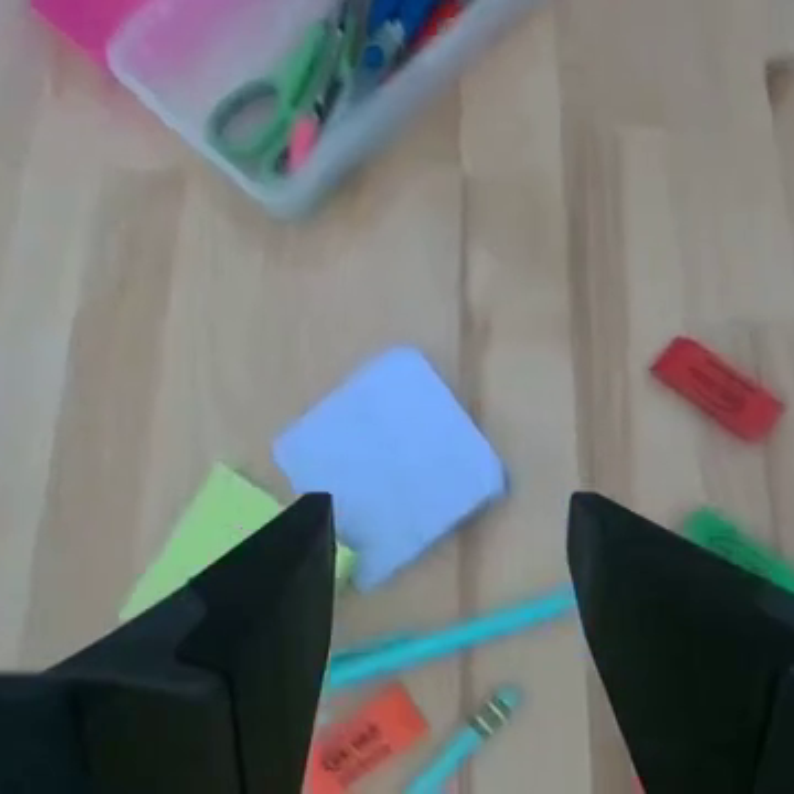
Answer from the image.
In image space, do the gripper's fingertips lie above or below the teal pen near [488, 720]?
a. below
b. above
b.
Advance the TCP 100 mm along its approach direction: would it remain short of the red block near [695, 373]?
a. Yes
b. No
a.
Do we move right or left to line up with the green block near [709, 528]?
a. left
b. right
b.
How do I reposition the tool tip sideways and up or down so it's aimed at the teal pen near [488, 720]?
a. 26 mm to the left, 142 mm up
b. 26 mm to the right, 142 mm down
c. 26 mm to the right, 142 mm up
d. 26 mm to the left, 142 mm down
b.
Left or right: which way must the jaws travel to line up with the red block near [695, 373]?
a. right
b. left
a.
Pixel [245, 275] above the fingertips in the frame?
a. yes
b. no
a.
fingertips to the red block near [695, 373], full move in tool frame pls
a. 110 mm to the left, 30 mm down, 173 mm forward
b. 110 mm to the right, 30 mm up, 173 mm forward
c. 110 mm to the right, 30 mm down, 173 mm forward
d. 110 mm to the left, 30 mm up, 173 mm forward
c.
